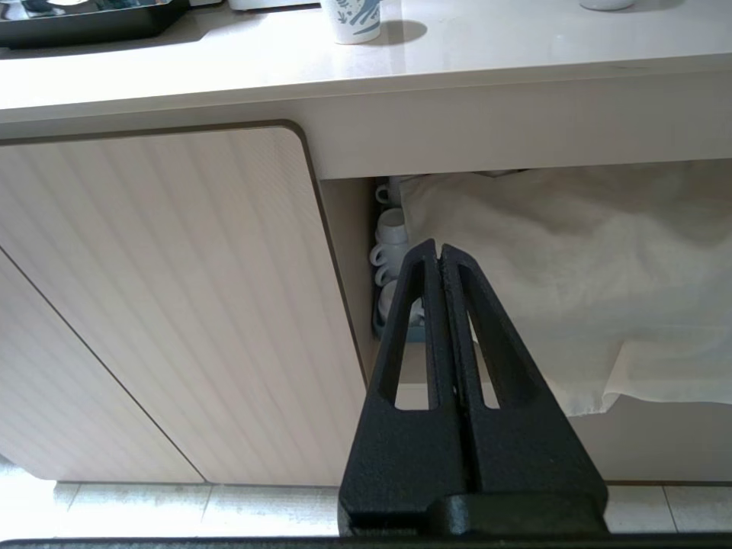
i need the depth for pixel [37, 487]
(in mm) A rough figure will do. Number only. 1222
Depth of pixel [117, 377] from the viewer (mm)? A rough figure will do. Number only. 836
How far is pixel [634, 292] from me, looking through this camera (mm)? A rough figure will do. Number only. 714
Not the pixel distance, the real one: how far is pixel [225, 309] from pixel [634, 292] (mm)? A rough figure will do. Number only. 587
How far back from the lens is pixel [365, 49] (mm)? A rough figure will do. Number only. 497
